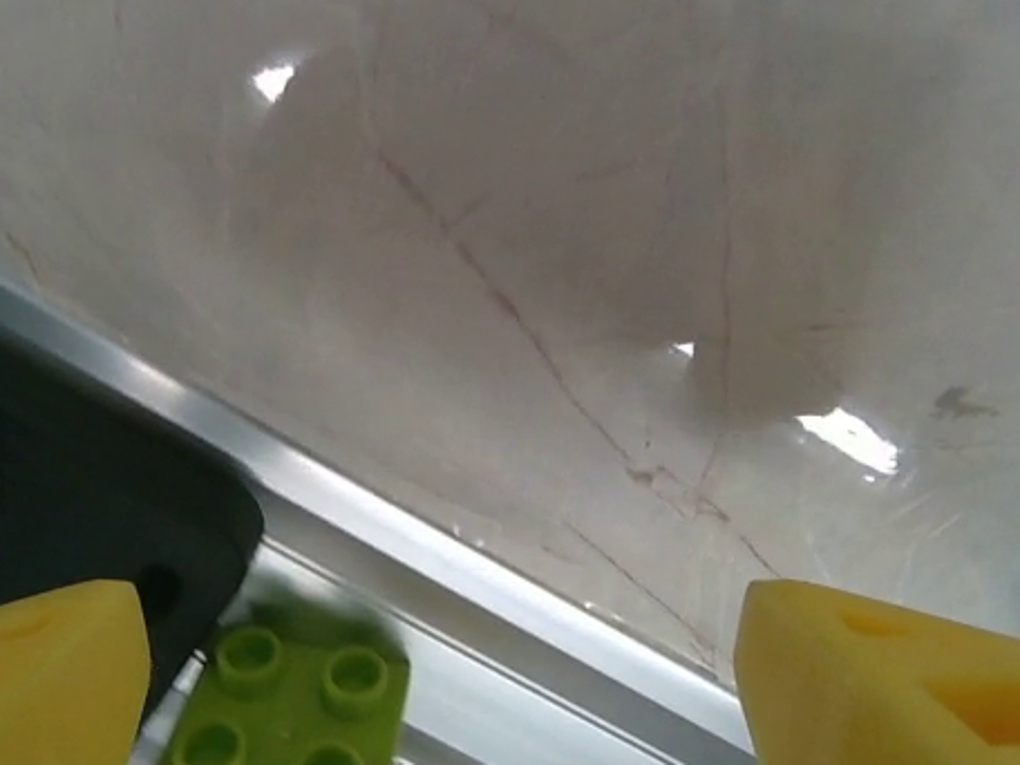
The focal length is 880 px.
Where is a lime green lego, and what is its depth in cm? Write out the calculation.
Pixel: (278, 750)
Edge pixels: (180, 721), (389, 760)
Span in pixels = sqrt((389 - 180)^2 + (760 - 721)^2) = 213 px
Physical span: about 3.0 cm
Distance from the camera = focal length * physical span / span in pixels = 880 * 3.0 / 213 = 12.4 cm
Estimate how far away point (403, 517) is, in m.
0.122
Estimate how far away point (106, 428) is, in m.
0.123
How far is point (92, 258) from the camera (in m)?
0.111
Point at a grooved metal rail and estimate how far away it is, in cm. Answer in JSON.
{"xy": [580, 694], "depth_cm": 13.3}
